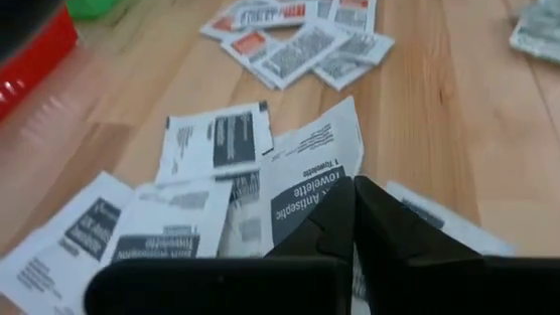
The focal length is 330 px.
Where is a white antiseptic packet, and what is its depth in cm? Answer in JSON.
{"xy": [353, 13], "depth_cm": 23.8}
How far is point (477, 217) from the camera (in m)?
0.136
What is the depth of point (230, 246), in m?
0.132
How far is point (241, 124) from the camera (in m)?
0.176
